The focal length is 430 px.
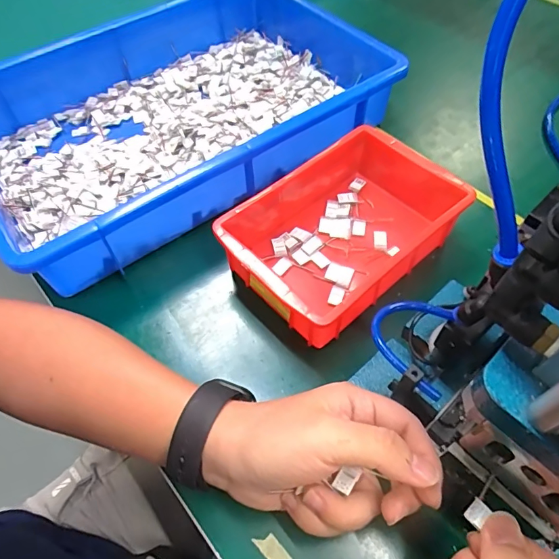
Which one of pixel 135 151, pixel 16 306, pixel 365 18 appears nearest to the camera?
pixel 16 306

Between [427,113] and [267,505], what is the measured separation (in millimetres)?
679

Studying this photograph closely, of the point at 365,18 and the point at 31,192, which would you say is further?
the point at 365,18

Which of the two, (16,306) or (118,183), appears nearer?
(16,306)

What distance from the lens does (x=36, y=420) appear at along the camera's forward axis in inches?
12.26

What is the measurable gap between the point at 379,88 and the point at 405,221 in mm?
148

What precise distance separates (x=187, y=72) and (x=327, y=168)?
0.873ft

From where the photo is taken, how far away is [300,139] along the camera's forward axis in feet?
1.404

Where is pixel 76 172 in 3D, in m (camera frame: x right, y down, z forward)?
(-0.211, -0.112, 0.453)

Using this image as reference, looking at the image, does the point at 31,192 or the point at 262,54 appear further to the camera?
the point at 262,54

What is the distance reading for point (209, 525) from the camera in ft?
0.953

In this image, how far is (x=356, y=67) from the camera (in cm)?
52.4

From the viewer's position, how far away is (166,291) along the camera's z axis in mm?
406

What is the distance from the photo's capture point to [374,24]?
0.713 meters

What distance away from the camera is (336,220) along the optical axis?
1.414 feet

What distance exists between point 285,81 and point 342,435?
457mm

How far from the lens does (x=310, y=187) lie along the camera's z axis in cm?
43.6

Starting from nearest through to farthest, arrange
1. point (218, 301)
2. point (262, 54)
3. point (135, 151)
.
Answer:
point (218, 301), point (135, 151), point (262, 54)

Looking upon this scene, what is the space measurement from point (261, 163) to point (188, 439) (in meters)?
0.260

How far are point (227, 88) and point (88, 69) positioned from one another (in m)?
0.176

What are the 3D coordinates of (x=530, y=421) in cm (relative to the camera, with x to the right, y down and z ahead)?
(9.0, 5.1, 15.7)

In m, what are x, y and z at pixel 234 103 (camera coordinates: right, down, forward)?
(-0.055, -0.216, 0.531)

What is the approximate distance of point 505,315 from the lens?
16.5cm
